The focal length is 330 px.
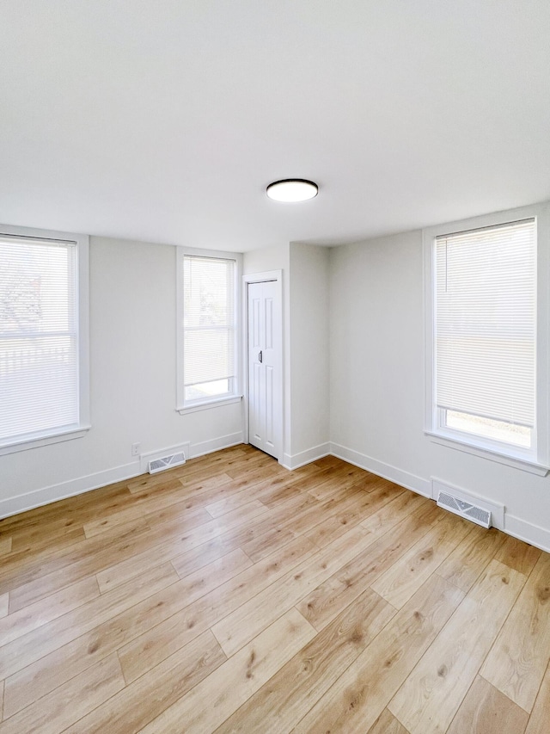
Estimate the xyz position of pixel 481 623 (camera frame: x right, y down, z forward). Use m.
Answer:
(1.15, 1.42, 1.80)

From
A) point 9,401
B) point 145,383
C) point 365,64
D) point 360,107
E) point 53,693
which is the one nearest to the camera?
point 365,64

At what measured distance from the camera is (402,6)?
0.82m

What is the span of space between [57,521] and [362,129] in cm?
347

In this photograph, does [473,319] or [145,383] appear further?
[145,383]

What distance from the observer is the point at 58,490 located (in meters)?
3.06

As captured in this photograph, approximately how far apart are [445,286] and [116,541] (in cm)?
342

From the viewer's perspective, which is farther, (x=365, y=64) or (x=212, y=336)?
(x=212, y=336)

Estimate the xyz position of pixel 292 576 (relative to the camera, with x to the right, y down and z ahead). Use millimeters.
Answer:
(116, 1373, 2141)

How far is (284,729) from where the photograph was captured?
1.34 m

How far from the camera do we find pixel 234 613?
73.7 inches

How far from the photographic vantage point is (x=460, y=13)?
2.75 feet

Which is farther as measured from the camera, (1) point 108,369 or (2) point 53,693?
(1) point 108,369

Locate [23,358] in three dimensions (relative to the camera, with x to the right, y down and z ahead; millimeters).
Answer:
(-2228, -76, 2885)

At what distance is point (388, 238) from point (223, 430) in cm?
291

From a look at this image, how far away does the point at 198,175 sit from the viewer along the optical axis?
5.86ft

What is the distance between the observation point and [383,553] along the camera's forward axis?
7.68 feet

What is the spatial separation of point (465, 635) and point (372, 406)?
6.79 ft

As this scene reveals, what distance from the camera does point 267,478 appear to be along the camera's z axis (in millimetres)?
3441

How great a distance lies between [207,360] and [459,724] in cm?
349

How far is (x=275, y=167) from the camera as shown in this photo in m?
1.69

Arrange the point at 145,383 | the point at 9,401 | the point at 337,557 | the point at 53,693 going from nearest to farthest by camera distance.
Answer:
the point at 53,693, the point at 337,557, the point at 9,401, the point at 145,383

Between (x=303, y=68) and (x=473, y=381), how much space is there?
2583mm
